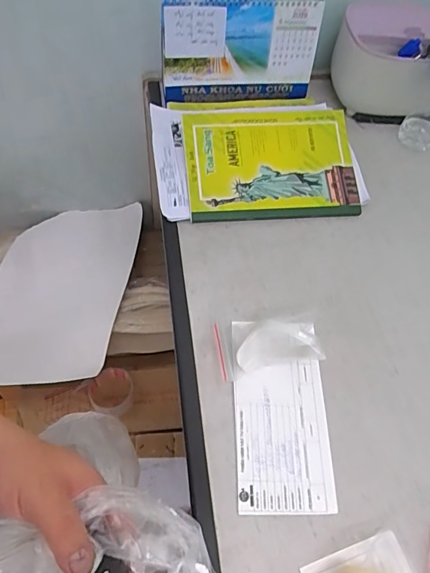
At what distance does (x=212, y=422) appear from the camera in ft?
1.541

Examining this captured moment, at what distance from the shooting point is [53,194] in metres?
0.957

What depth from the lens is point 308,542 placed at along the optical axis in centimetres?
41.8

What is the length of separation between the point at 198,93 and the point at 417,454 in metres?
0.614

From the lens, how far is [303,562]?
16.05 inches

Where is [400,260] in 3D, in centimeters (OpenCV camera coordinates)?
(25.4, -3.5, 59.2)

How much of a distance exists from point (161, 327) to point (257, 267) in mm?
346

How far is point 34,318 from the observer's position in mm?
865

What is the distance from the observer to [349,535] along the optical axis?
0.422 metres

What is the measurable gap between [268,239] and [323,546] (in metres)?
0.369

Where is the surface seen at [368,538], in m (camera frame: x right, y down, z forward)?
(0.149, 0.245, 0.421)

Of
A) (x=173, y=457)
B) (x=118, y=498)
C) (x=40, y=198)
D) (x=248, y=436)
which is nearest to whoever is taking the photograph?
(x=118, y=498)

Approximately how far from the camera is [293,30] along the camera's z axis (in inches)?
26.45

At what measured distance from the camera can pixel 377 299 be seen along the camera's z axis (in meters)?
0.565

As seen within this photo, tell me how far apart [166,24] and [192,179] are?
0.790ft

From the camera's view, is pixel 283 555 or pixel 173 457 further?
pixel 173 457

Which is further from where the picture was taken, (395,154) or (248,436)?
(395,154)

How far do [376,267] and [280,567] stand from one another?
37.5 cm

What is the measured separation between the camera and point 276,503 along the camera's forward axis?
1.422 ft

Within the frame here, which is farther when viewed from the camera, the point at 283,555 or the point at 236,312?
the point at 236,312

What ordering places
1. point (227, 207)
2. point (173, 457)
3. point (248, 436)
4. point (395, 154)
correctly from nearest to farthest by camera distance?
point (248, 436), point (227, 207), point (395, 154), point (173, 457)

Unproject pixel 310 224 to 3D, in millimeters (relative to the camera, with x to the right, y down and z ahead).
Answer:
(136, -88, 621)

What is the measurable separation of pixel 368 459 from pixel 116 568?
11.70 inches
